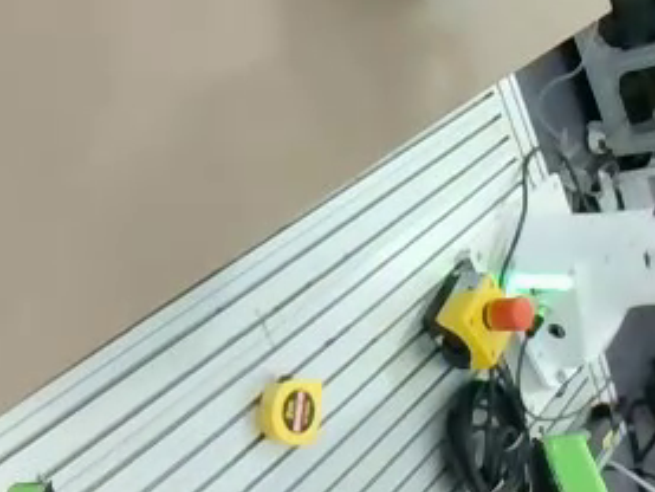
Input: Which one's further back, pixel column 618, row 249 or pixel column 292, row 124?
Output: Pixel column 618, row 249.
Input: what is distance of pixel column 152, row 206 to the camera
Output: 52 centimeters.
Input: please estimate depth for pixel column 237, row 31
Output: 58 centimeters.
